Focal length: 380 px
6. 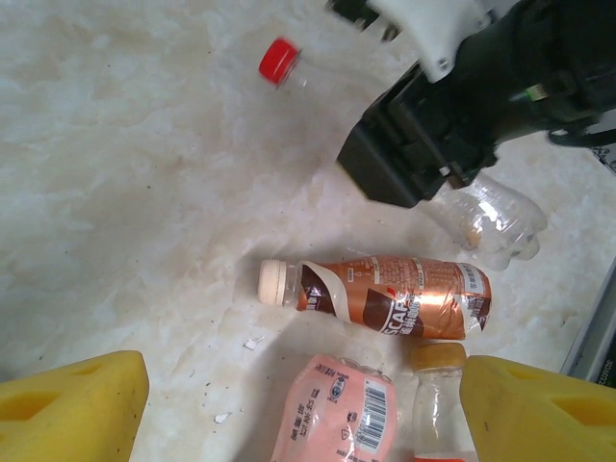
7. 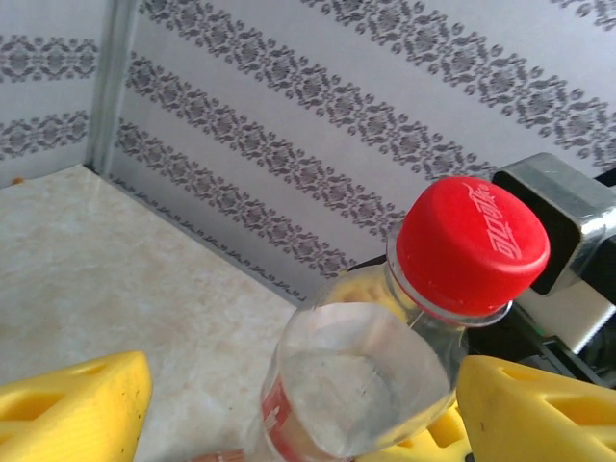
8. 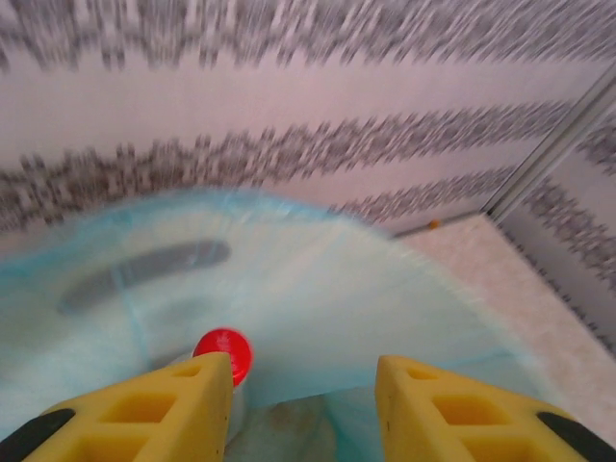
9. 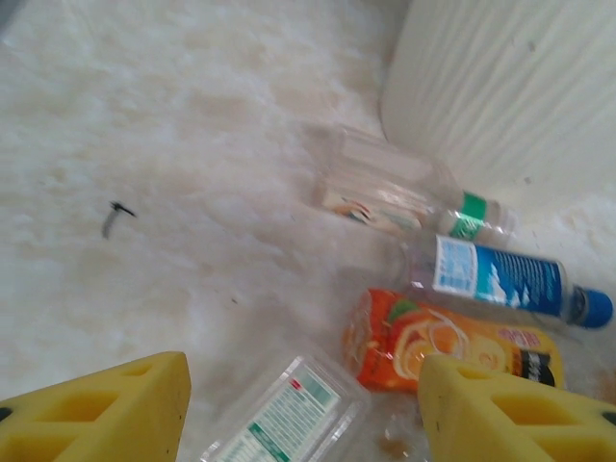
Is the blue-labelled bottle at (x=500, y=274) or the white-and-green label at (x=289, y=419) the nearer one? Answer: the white-and-green label
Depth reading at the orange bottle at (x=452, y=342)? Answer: 23 centimetres
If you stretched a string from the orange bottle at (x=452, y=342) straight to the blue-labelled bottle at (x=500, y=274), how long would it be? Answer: 7 centimetres
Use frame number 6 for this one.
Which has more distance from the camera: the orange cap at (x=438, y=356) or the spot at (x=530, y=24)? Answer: the orange cap at (x=438, y=356)
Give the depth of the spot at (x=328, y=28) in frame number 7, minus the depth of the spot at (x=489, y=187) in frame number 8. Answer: -14 centimetres
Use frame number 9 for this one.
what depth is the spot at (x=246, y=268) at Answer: 29 centimetres
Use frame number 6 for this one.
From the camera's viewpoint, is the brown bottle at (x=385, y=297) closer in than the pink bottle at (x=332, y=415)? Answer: no
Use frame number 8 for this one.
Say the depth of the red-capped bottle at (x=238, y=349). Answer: 19 centimetres
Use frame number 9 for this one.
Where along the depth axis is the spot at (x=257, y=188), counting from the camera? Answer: 33 centimetres
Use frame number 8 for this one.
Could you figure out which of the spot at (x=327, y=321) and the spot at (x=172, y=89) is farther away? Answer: the spot at (x=172, y=89)
